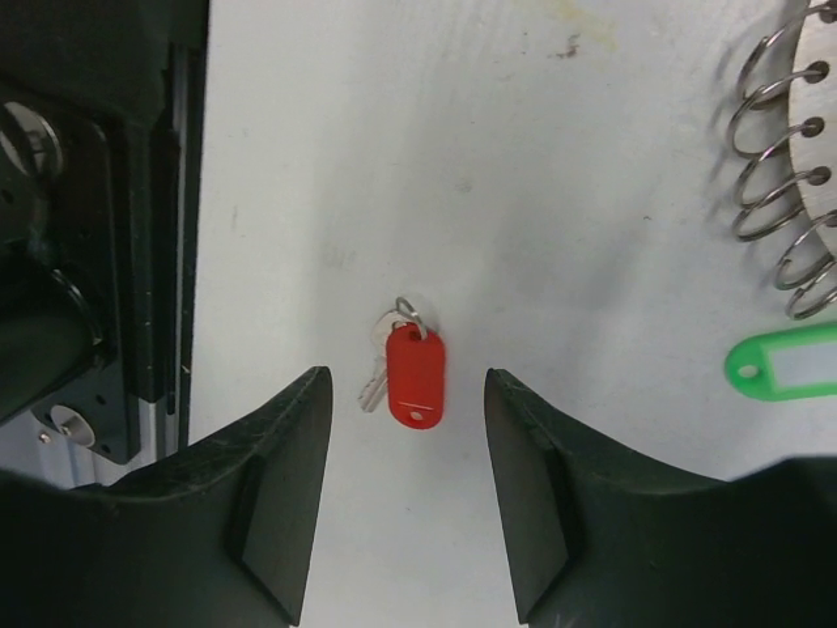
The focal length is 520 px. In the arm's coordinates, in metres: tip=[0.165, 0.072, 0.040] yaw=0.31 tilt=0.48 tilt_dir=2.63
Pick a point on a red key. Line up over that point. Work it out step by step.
Red key: pixel (416, 377)
Going straight down, the gripper lands at: (444, 313)
Error right in the picture ≈ -0.008 m
Error up in the picture ≈ -0.026 m
Picture right, in the arm's axes = (cos(yaw), sin(yaw)) = (cos(0.31), sin(0.31)) = (0.952, 0.305)
Picture up, in the arm's axes = (-sin(yaw), cos(yaw)) = (-0.305, 0.952)
Move = error right × picture right + error up × picture up = -0.008 × (0.952, 0.305) + (-0.026) × (-0.305, 0.952) = (0.000, -0.027) m
Target = tip + move = (0.165, 0.072) + (0.000, -0.027) = (0.165, 0.045) m
Distance to move = √(0.000² + (-0.027)²) = 0.027 m
Lined up before the move (within 0.02 m)? 0.027 ≥ 0.02, so no
